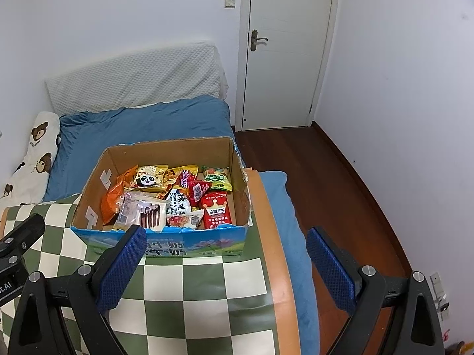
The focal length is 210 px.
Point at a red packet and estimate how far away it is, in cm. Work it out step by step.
Location: (216, 211)
Endpoints: (204, 211), (228, 207)
Apparent size = sqrt((228 - 204)^2 + (211 - 207)^2) = 24 px
True size: about 5.6 cm
Distance = focal length * true size / apparent size = 210 * 5.6 / 24 = 49.0 cm
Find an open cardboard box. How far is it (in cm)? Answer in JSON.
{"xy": [102, 173], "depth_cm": 44.9}
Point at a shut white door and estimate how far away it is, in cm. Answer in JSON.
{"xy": [287, 38], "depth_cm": 145.8}
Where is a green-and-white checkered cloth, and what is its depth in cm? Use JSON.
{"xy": [201, 289], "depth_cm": 34.2}
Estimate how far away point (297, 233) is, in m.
0.455
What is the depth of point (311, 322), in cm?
30.4
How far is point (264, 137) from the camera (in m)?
2.046
